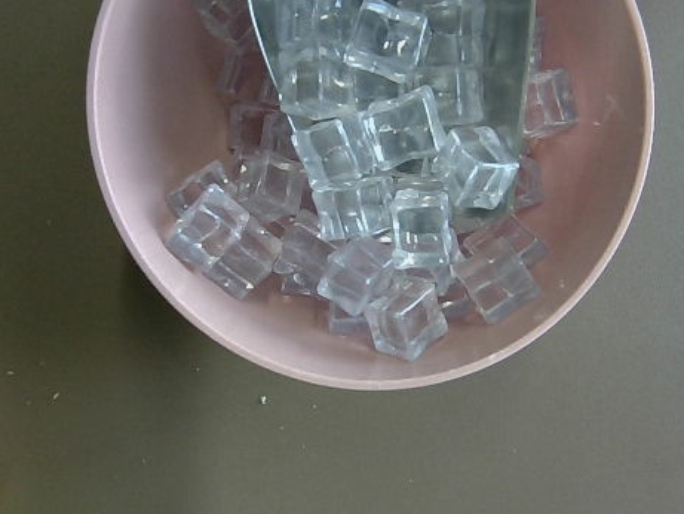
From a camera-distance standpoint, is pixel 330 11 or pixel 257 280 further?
pixel 257 280

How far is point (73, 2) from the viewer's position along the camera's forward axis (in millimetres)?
325

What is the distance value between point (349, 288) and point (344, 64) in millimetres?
84

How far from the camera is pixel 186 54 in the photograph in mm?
289

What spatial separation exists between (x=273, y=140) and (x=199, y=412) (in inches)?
5.54

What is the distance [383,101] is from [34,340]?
0.205 meters

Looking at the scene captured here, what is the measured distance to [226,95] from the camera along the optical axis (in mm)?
312

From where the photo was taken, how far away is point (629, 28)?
25.1 centimetres

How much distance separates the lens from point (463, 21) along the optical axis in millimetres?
251

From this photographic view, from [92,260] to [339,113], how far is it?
0.153 meters

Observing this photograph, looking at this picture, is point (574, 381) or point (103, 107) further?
point (574, 381)

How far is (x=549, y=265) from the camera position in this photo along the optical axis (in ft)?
0.907

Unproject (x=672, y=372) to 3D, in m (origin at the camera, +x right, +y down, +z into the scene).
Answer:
(0.172, 0.060, 0.357)

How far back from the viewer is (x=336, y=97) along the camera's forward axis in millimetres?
250

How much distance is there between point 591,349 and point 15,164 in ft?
0.981

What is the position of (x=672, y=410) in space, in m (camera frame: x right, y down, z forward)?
(0.173, 0.080, 0.358)

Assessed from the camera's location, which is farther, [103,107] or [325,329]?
[325,329]

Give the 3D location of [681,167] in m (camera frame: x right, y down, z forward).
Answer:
(0.175, -0.046, 0.353)

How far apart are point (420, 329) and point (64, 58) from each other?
21.2 centimetres

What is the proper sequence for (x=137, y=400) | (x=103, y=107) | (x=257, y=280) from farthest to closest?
(x=137, y=400)
(x=257, y=280)
(x=103, y=107)

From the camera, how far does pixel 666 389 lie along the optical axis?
35.7 centimetres

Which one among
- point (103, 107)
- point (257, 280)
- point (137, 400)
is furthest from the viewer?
point (137, 400)

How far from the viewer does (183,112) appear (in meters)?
0.296
